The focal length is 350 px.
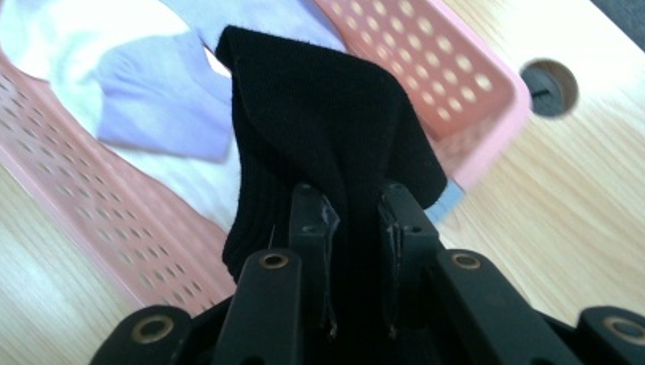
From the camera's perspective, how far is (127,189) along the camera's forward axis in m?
0.23

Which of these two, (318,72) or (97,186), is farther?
(97,186)

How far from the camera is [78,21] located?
23.7 centimetres

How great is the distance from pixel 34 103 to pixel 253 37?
20.5 cm

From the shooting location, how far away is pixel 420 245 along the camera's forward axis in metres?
0.07

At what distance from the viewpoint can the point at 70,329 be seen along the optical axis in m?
0.22

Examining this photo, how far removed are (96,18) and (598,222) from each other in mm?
392

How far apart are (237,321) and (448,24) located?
18.4 cm

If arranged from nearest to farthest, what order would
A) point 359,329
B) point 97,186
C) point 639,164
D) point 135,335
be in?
point 135,335
point 359,329
point 97,186
point 639,164

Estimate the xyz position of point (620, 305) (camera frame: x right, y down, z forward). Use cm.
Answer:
(21.5, 8.9, 25.0)

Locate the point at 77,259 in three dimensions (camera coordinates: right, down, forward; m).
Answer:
(-0.164, 0.052, 0.226)

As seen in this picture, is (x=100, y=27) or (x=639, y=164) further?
(x=639, y=164)

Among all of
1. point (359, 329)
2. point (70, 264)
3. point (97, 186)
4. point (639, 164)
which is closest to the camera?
point (359, 329)

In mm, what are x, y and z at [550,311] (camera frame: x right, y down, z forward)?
(162, 92, 245)

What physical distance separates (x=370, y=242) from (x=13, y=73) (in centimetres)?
27.5

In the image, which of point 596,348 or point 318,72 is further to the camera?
point 318,72

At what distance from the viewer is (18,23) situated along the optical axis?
22.8 centimetres

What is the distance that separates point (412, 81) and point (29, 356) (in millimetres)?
307

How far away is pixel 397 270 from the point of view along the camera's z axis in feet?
0.26

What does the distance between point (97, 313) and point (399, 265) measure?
23.0cm

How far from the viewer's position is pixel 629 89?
27.5cm

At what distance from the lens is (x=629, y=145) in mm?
268

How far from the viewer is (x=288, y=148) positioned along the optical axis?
0.10m
